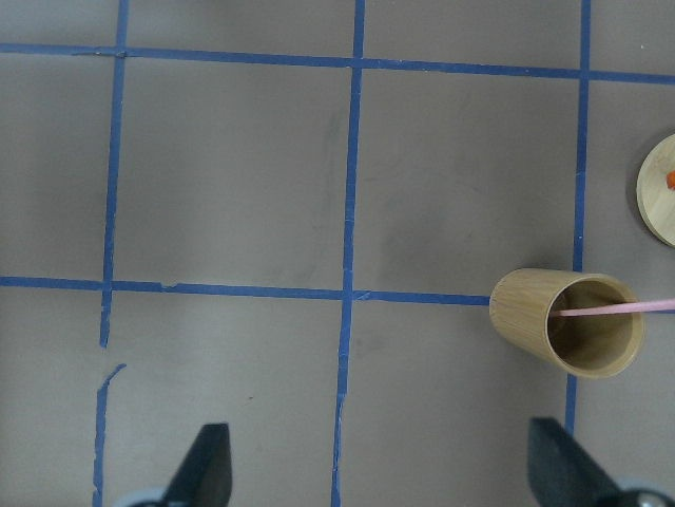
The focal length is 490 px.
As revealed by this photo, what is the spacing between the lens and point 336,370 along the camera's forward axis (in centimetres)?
50.0

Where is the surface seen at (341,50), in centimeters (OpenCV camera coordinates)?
(-0.3, -20.5, 50.0)

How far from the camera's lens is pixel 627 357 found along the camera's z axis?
378 mm

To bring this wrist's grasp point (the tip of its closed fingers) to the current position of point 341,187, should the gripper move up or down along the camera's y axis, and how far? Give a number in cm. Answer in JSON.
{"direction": "up", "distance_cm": 12.4}

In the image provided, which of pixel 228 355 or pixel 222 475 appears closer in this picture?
pixel 222 475

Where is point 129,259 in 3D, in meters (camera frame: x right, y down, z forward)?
(-0.219, 0.009, 0.497)

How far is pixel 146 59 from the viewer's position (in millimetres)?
496

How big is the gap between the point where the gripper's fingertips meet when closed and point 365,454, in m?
0.37

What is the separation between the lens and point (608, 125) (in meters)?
0.51

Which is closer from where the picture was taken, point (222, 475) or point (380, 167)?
point (222, 475)

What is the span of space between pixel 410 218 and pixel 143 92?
301 millimetres

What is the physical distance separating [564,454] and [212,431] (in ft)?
0.31

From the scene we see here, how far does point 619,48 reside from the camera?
1.657 ft

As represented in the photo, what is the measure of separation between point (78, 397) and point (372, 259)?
33.2 centimetres

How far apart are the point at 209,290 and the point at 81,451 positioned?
21.0 centimetres

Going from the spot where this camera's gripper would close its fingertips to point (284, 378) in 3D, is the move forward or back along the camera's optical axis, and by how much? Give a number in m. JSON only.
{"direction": "forward", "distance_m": 0.340}

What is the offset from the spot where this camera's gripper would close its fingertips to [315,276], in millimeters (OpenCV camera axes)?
(-39, -33, 341)

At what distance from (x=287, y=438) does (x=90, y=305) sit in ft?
0.80

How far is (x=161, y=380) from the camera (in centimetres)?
49.8

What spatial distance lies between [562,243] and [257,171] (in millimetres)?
323

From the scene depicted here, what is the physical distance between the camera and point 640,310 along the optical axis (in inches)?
14.63

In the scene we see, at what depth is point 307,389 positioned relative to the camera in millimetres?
500

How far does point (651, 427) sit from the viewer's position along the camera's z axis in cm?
50.7

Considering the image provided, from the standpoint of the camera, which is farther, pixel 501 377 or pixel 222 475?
pixel 501 377

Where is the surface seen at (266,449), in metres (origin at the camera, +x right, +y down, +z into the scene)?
(-0.079, 0.204, 0.499)
